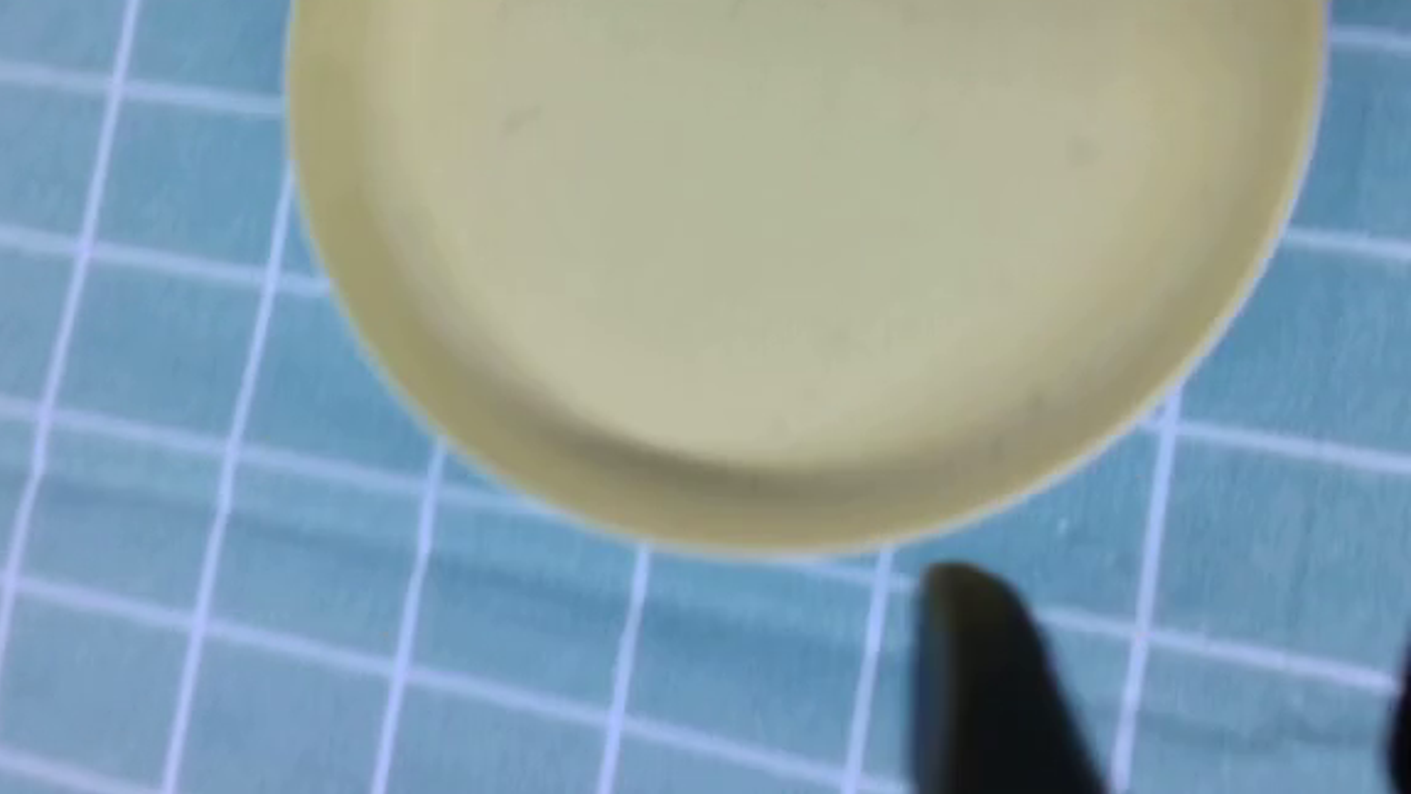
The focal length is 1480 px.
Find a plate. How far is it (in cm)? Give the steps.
Pixel: (809, 92)
Edges: (291, 102), (1321, 102)
Apparent size = 1321 - 291 = 1030 px
Physical size ≈ 21.5 cm
Depth = focal length · physical size / apparent size = 1480 · 21.5 / 1030 = 30.9 cm
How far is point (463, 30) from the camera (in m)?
0.353
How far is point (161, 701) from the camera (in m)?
0.374
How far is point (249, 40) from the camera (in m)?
0.386
